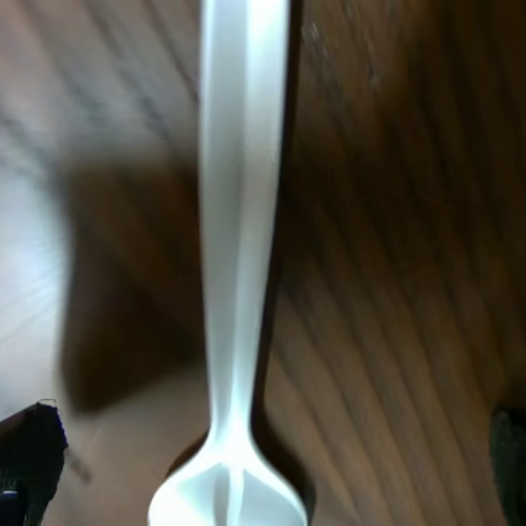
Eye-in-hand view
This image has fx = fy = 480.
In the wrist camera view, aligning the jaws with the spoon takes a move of 0.009 metres left and 0.020 metres down.
